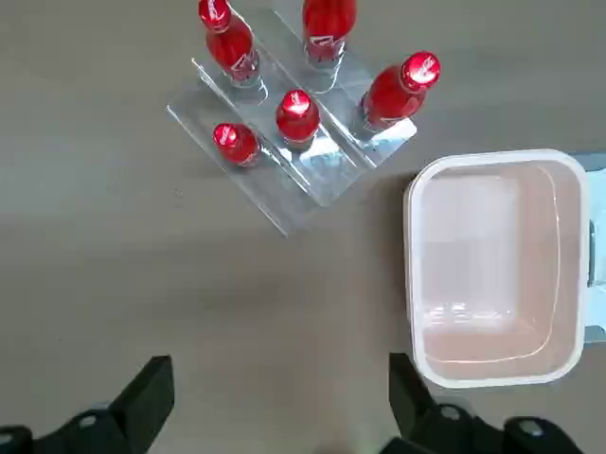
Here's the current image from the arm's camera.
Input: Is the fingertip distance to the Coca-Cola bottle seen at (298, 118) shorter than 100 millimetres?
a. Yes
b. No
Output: b. No
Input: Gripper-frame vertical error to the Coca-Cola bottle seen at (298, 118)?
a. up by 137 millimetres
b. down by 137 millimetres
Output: a. up by 137 millimetres
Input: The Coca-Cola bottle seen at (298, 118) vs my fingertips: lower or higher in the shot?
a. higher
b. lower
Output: a. higher
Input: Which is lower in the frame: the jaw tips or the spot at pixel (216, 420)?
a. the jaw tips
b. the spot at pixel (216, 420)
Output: b. the spot at pixel (216, 420)
